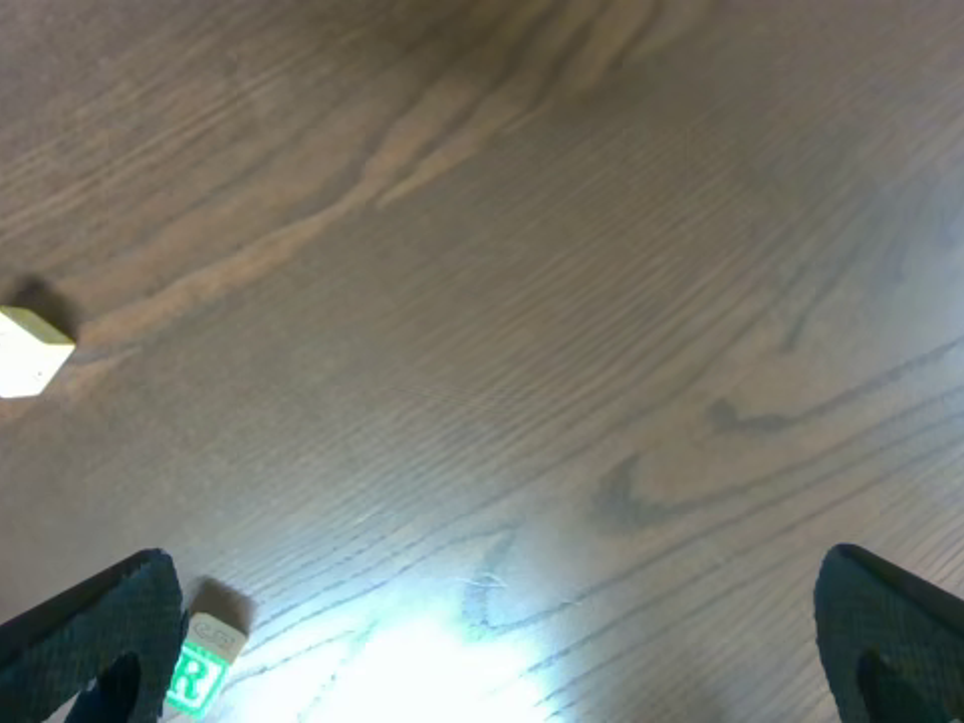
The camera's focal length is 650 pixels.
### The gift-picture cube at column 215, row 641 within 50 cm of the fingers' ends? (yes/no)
yes

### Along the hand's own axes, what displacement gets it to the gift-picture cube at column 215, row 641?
left by 13.2 cm, down by 18.1 cm, forward by 15.4 cm

